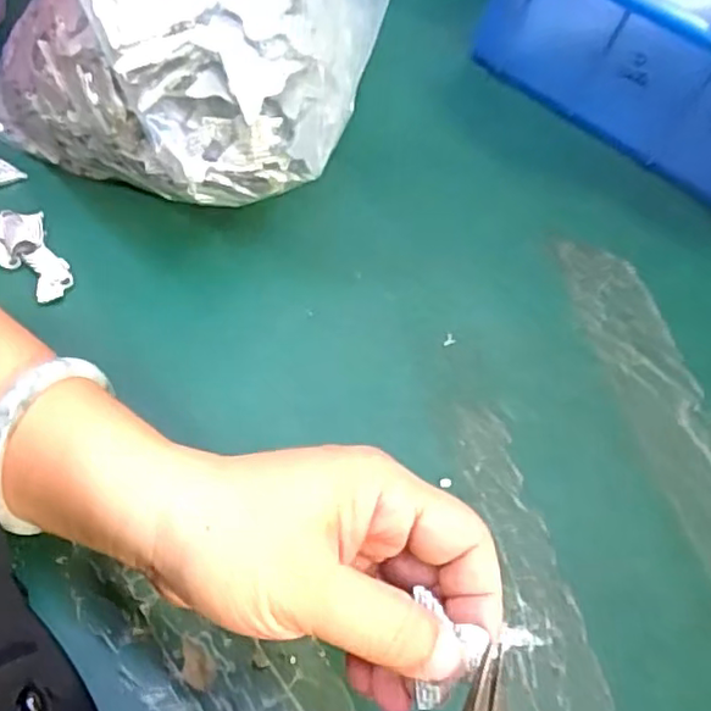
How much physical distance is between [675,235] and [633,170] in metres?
0.05

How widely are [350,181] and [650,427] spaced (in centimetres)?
21.0

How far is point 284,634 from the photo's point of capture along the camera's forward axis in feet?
0.67

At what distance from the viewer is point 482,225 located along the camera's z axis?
45.0cm

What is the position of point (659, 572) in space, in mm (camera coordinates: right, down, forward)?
(129, 100, 353)

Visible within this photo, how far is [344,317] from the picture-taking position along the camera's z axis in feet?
1.29

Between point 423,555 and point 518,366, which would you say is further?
point 518,366

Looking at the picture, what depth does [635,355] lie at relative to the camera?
0.42 metres

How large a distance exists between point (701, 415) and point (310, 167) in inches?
9.04

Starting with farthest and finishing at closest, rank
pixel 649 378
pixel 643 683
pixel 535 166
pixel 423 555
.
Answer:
pixel 535 166 → pixel 649 378 → pixel 643 683 → pixel 423 555

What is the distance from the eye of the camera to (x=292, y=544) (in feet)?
0.66

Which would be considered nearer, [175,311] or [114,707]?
[114,707]

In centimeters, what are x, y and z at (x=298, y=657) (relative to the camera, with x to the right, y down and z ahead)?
(-2.6, 12.7, 29.0)

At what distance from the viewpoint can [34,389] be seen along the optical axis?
0.747 ft

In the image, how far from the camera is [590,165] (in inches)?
19.39

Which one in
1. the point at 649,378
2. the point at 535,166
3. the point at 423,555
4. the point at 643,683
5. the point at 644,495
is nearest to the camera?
the point at 423,555

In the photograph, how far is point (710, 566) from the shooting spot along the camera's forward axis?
0.36m

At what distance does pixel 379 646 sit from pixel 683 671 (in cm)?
18.6

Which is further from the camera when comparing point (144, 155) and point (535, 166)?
point (535, 166)

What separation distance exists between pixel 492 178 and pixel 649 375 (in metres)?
0.15

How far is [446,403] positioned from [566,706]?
144 mm

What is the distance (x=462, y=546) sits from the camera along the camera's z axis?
0.23m

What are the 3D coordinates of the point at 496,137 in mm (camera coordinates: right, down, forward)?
(79, -134, 498)
